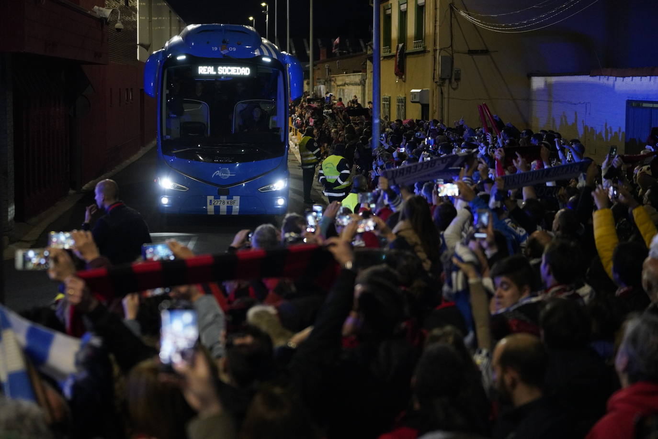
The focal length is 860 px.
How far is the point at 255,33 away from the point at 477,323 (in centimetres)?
1301

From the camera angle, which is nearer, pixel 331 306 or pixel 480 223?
pixel 331 306

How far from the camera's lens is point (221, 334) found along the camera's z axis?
4051mm

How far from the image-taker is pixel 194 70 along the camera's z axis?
52.8 feet

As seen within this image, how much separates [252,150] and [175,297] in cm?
1191

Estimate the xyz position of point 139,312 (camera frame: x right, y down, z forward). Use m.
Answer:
(-1.01, 0.49, 4.57)

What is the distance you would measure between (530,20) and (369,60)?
47.4 feet

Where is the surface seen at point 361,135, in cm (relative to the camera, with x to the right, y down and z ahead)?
(88, -226, 2308)

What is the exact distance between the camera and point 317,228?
7137mm

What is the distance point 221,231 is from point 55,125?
7025 mm

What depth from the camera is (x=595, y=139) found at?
2556cm

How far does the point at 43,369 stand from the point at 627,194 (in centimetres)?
542

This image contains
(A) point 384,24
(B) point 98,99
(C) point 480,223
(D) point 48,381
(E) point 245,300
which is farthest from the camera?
(A) point 384,24

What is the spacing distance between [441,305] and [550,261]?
734 millimetres

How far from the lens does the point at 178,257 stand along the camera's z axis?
15.2 ft

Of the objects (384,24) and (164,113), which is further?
(384,24)

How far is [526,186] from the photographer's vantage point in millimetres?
8633

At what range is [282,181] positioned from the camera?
53.6ft

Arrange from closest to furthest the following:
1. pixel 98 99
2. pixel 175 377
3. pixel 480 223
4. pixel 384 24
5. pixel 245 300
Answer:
pixel 175 377
pixel 245 300
pixel 480 223
pixel 98 99
pixel 384 24

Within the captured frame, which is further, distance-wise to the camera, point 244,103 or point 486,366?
point 244,103

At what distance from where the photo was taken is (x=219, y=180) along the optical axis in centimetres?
1609

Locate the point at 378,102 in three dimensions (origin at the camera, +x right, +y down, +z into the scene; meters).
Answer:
(1.24, -2.94, 21.61)

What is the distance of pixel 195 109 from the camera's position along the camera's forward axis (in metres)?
16.0
